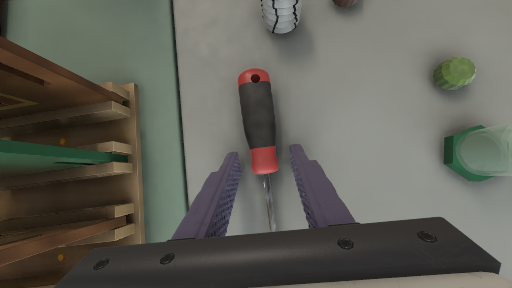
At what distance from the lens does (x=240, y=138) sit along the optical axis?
8.65 inches

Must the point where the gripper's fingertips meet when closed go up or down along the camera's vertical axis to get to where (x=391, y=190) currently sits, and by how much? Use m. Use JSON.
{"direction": "down", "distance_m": 0.029}

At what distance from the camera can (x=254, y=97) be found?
19.2 centimetres

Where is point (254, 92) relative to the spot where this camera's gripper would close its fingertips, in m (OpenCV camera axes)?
(-0.010, -0.063, -0.015)

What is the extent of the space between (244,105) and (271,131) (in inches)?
1.38

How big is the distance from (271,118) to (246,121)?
0.023 meters

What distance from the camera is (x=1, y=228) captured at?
195 millimetres

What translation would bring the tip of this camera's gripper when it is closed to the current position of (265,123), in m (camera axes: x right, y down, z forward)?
(0.000, -0.034, -0.017)

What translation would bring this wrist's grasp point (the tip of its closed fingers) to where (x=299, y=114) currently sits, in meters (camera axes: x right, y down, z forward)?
(0.036, -0.046, 0.010)

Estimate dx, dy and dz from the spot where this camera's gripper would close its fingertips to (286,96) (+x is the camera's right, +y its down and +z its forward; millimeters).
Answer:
(24, -65, 14)

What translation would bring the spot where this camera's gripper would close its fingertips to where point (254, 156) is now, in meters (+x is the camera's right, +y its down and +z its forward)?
(-0.010, -0.004, -0.015)

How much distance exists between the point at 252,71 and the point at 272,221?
0.141 m

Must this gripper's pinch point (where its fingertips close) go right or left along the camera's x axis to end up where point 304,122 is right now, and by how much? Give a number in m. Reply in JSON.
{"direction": "right", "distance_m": 0.041}

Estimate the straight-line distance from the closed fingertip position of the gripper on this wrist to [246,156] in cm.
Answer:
2.1

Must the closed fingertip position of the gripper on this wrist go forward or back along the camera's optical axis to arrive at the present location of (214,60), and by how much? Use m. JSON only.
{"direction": "forward", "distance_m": 0.028}

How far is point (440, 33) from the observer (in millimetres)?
215

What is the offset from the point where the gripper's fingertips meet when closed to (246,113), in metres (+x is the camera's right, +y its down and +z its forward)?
(-0.018, -0.043, -0.014)

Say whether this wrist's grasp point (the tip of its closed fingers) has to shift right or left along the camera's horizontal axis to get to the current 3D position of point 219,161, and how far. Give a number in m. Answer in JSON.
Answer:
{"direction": "left", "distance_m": 0.047}

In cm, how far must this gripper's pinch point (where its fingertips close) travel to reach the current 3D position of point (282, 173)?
2.3

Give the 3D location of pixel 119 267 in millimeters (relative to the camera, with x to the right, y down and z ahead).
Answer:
(-46, 41, 70)
